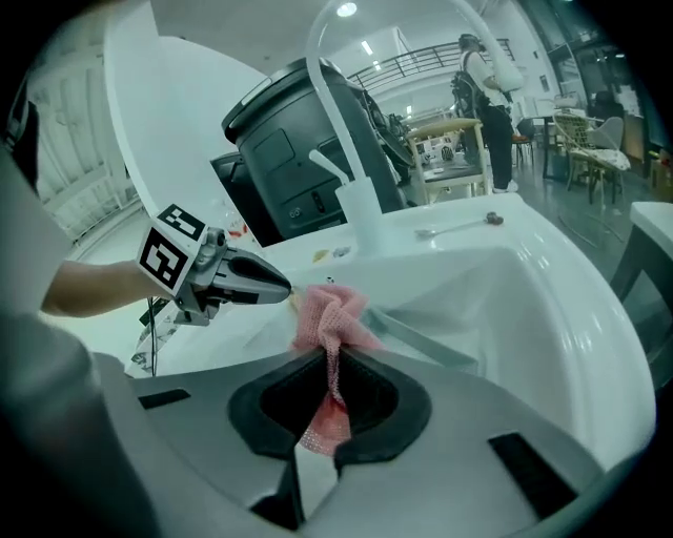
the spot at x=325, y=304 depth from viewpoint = 4.4 in
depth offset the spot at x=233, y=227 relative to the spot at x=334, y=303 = 10.2 in
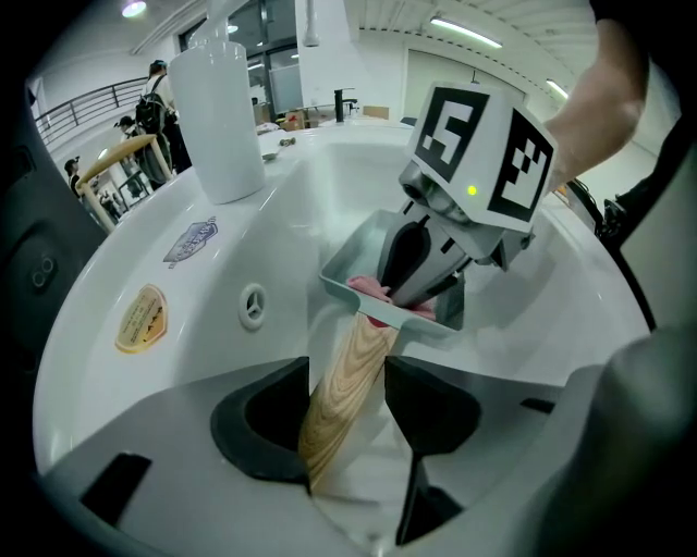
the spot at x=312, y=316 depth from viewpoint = 7.1 in
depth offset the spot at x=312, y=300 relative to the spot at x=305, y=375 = 3.9 in
